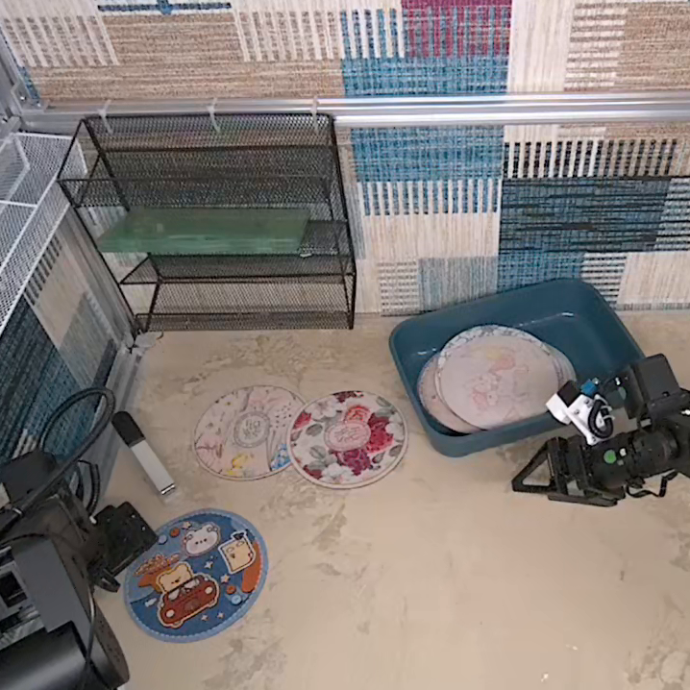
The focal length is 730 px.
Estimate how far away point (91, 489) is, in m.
0.839
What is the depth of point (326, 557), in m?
0.963
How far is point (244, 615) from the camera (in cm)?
91.7
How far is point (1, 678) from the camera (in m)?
0.473
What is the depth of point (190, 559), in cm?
96.0
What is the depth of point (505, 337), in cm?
116.3
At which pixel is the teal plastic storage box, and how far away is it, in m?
(602, 346), 1.172 m
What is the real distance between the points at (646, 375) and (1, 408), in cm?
79.8
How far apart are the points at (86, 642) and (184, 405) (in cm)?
67.6
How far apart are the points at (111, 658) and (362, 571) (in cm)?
46.5
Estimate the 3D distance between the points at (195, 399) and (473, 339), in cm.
44.5
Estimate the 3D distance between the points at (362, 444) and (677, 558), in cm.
46.4
